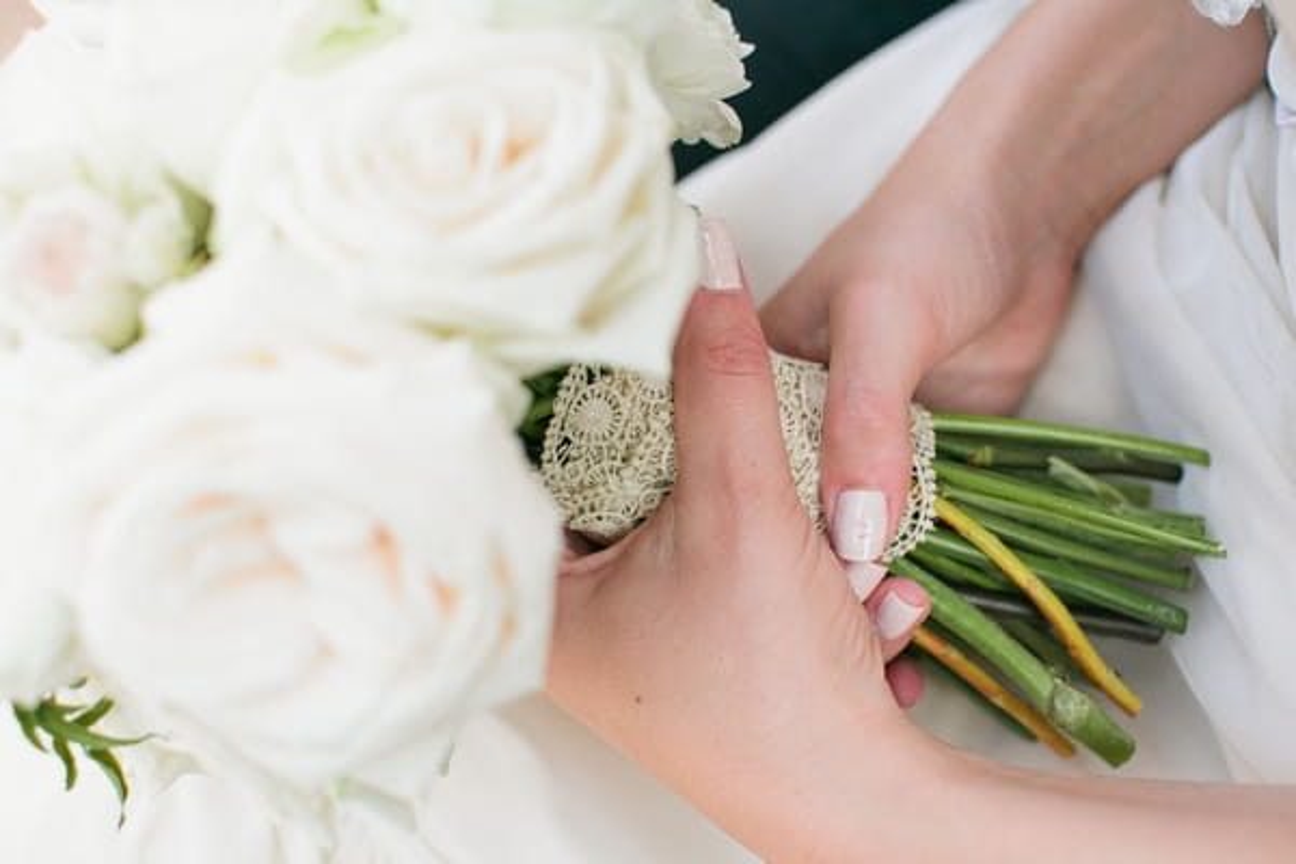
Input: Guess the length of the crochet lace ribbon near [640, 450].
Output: about 0.105 m
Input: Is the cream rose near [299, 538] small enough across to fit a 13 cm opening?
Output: yes
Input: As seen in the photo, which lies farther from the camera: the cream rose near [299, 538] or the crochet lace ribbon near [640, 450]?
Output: the crochet lace ribbon
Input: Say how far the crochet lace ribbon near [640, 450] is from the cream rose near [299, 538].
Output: about 0.195 m
